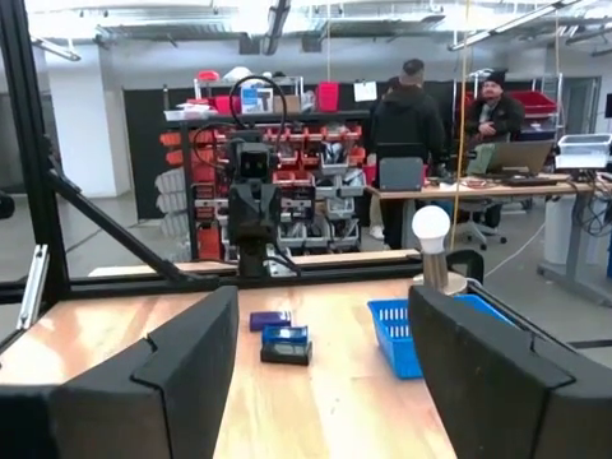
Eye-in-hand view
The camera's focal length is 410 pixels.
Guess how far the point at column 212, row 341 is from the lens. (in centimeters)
roughly 7.9 cm
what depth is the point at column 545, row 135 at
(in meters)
roughly 3.168 m
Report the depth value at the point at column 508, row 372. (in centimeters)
roughly 6.8 cm
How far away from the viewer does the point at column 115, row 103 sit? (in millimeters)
roughly 4626 mm
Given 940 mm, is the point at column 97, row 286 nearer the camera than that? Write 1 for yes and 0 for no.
1
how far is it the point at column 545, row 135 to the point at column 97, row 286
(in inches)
roughly 131.3 in
